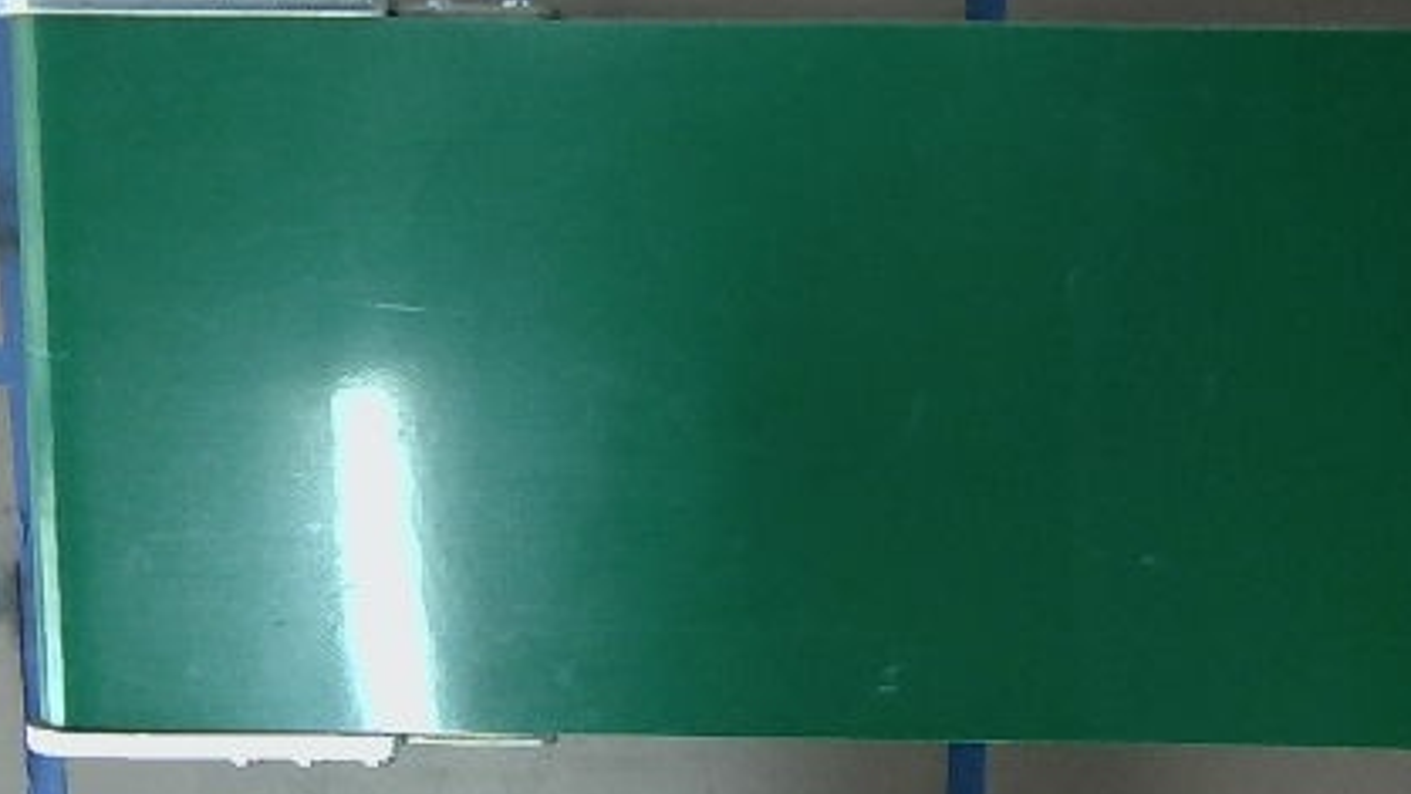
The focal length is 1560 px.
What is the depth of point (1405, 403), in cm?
32.5
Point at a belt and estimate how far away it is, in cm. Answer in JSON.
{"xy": [899, 386], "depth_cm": 32.6}
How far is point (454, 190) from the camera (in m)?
0.322
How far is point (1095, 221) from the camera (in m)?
0.321
